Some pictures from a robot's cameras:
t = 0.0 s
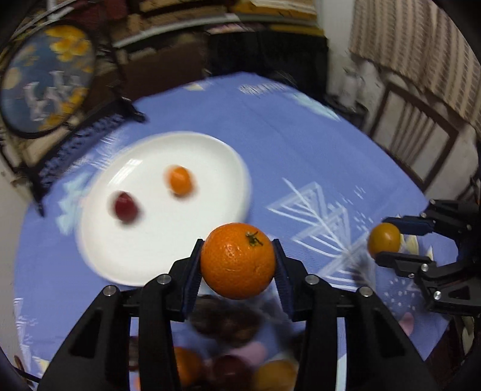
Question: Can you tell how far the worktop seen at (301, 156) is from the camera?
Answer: 0.292 metres

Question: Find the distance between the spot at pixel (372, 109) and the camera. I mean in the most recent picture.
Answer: 1.032 metres

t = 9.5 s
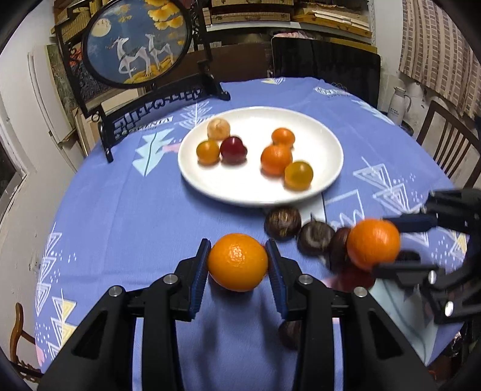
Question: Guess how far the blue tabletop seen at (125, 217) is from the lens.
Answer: 0.240 metres

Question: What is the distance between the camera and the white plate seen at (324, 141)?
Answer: 0.285 metres

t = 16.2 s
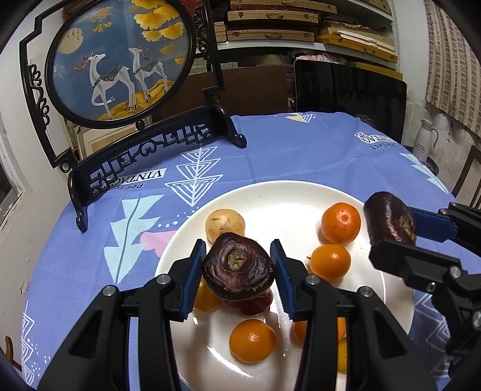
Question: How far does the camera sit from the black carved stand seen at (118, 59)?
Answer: 0.211 metres

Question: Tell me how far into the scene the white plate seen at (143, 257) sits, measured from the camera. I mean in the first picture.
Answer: 0.192 metres

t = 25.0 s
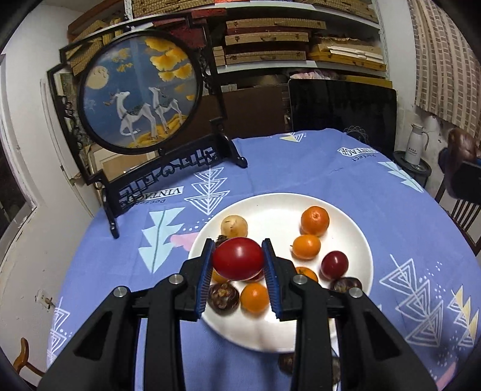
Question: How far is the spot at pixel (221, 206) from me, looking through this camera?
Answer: 0.377 metres

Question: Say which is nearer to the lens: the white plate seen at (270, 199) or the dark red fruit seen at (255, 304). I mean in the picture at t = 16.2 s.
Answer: The dark red fruit

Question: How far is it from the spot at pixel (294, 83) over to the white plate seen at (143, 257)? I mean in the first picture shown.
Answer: 1.398 metres

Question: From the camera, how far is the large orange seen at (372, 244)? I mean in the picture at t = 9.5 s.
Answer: 0.102 metres

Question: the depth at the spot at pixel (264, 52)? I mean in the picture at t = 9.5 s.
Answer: 0.958 metres

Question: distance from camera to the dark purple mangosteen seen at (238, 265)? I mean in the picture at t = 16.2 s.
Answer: 0.099 metres

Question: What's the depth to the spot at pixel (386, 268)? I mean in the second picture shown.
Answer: 0.090 metres

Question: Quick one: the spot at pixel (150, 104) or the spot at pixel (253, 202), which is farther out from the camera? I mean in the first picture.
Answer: The spot at pixel (150, 104)

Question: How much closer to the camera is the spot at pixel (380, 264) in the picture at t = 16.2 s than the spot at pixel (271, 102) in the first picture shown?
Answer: 0.347 metres

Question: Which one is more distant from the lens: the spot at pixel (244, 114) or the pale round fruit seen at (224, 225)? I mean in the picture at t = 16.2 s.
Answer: The spot at pixel (244, 114)

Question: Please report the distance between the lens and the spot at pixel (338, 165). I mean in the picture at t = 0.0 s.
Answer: 0.275 metres

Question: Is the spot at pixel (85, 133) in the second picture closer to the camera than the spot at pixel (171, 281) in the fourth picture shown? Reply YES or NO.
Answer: NO

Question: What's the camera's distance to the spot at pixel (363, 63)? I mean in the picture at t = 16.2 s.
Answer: 0.800 metres

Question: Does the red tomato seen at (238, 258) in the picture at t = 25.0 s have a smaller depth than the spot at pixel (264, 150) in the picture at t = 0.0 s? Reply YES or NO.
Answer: YES

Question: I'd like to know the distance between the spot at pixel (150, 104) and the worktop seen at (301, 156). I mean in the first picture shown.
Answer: 0.500 metres

